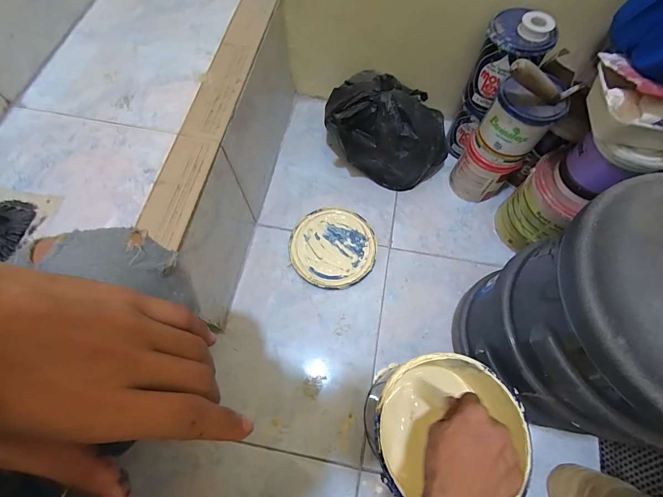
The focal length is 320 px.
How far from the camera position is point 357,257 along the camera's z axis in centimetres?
67.5

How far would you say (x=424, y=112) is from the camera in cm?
62.6

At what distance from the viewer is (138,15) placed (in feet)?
1.833

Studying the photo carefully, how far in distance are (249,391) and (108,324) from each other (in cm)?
45.9

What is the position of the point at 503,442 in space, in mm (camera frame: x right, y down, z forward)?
(172, 194, 325)

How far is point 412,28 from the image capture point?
0.710 meters

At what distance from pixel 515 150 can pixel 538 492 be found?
1.865ft

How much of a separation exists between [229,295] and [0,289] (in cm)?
47.5

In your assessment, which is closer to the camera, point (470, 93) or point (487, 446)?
point (487, 446)

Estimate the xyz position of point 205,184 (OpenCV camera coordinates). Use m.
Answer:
(-0.171, -0.087, 0.440)

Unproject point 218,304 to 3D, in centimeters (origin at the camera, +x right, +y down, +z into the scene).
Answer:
(-19.8, 9.9, 57.0)

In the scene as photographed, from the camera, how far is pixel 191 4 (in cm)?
57.3

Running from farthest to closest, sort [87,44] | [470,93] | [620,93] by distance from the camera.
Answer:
[470,93]
[87,44]
[620,93]

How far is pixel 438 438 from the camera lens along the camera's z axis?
1.096 ft

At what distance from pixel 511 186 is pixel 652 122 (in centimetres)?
36.0

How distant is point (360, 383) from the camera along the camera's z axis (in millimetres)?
580

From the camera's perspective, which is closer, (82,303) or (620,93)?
(82,303)

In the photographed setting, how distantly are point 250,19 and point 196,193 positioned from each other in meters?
0.341

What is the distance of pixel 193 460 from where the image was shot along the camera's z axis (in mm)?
533

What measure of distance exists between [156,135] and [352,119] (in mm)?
339

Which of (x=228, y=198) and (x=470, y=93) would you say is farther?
(x=470, y=93)

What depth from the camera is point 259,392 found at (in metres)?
0.576

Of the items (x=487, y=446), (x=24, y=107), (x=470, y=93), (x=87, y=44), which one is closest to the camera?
(x=487, y=446)
